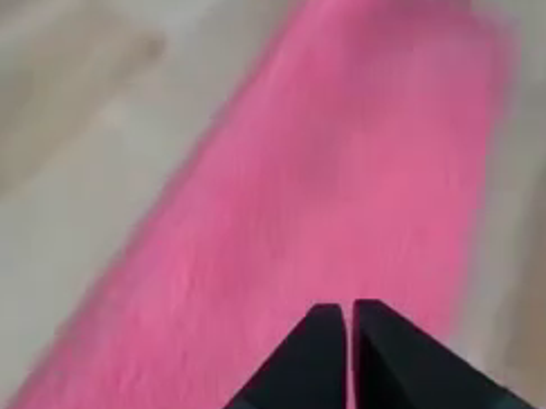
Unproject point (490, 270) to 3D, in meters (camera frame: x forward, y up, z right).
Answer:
(0.225, -0.021, 0.068)

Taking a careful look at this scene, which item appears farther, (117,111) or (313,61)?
(313,61)

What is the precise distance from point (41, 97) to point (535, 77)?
0.210 meters

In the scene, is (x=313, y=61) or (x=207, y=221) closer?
(x=207, y=221)

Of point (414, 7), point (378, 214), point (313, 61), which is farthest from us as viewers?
point (414, 7)

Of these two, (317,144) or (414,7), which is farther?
(414,7)

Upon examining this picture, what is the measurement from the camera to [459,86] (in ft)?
0.959

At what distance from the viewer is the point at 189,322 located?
18.0 cm

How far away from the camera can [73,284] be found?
178mm

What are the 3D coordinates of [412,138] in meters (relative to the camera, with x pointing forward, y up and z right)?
(0.259, 0.023, 0.050)

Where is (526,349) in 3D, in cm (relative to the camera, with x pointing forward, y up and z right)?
(20.7, -4.1, 7.2)

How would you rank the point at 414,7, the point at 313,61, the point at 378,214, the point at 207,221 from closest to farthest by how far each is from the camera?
the point at 207,221 < the point at 378,214 < the point at 313,61 < the point at 414,7

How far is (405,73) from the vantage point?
0.943 feet

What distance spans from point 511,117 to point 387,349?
0.734ft

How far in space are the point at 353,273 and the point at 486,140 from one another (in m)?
0.096

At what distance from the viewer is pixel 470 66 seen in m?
0.306

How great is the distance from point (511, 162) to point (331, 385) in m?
0.210

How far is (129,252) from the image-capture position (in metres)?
0.189

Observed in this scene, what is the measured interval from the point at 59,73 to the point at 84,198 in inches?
2.08

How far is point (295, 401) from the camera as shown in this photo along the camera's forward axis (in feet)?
0.236

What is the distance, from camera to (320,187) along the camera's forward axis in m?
0.227

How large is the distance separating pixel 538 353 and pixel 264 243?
85mm

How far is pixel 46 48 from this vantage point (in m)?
0.235
